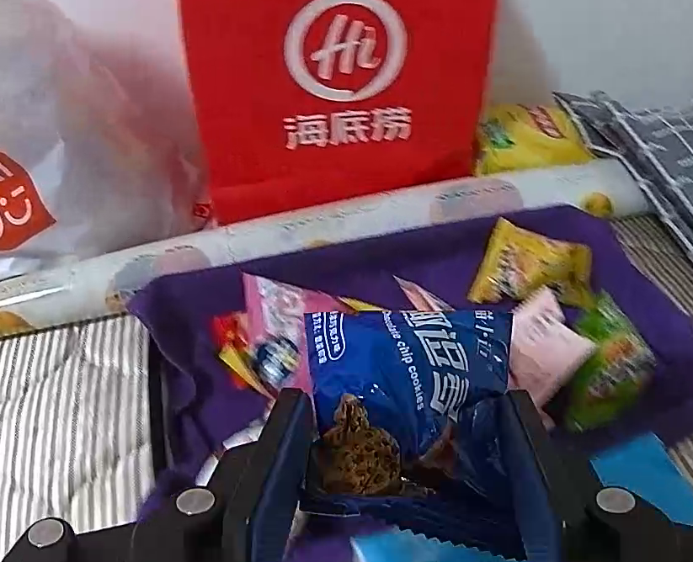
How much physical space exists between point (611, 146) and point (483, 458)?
0.454m

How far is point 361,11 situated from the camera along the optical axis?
32.3cm

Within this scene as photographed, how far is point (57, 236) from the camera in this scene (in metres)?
0.337

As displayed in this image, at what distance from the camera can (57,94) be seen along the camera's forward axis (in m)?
0.283

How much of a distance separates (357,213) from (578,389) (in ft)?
0.647

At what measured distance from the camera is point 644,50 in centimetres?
52.4

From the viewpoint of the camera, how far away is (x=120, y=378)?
0.326 m

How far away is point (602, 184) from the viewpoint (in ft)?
1.371

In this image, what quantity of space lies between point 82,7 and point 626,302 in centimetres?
51.0

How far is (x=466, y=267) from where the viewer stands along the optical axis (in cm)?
38.0

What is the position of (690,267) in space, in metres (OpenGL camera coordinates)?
(0.304, 0.011, -0.388)

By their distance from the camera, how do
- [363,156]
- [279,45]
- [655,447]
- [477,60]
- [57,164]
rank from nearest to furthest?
[655,447]
[57,164]
[279,45]
[477,60]
[363,156]

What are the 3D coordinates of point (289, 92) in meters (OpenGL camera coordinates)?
(-0.044, 0.136, -0.358)

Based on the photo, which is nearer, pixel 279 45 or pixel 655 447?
pixel 655 447

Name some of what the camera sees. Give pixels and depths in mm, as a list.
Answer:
- purple cloth (681, 359): 279 mm
- blue cookie packet (407, 400): 113 mm

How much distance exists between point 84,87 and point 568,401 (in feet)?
1.240

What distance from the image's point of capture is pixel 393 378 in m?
0.115

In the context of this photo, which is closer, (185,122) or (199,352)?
(199,352)
